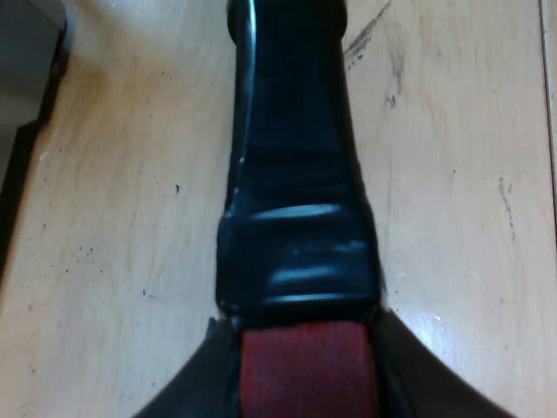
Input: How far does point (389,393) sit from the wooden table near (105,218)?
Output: approx. 20.7 centimeters
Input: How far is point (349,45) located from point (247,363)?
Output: approx. 22.3 centimeters
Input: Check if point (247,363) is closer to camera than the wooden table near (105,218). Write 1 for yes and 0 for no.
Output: 1
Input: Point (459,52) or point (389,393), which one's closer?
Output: point (389,393)
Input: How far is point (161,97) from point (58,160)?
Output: approx. 6.2 centimeters
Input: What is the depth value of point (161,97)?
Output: approx. 28.0 centimeters
